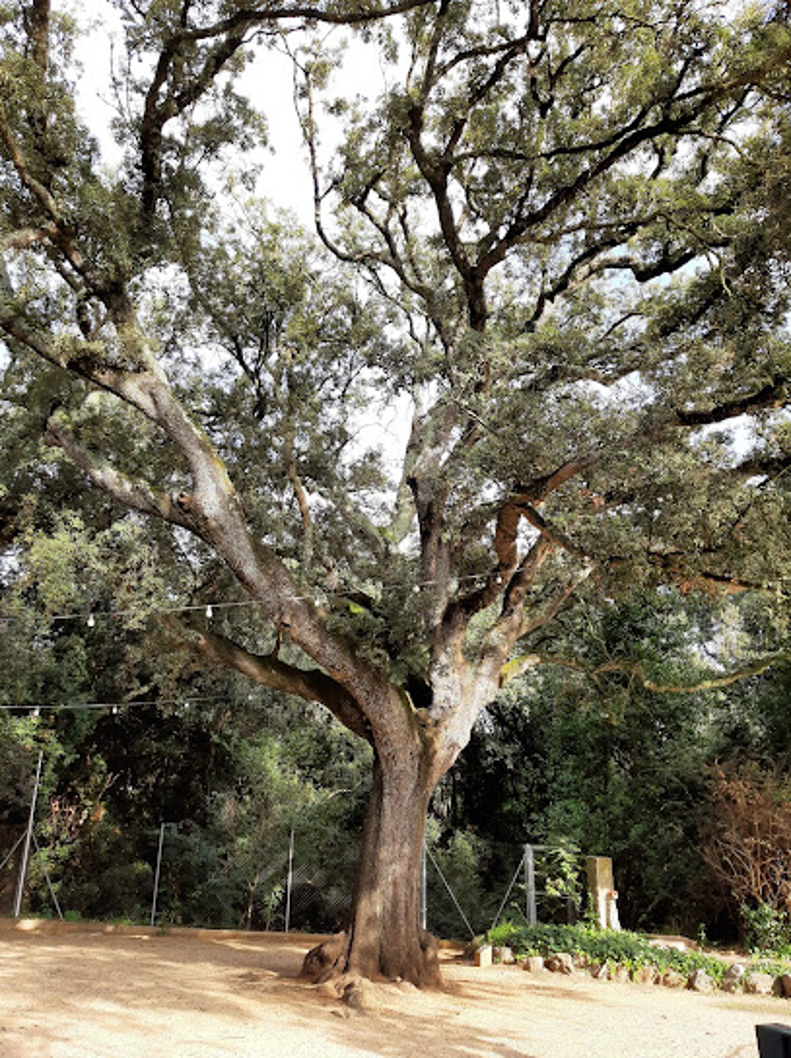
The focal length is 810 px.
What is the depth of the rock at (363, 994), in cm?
637.5
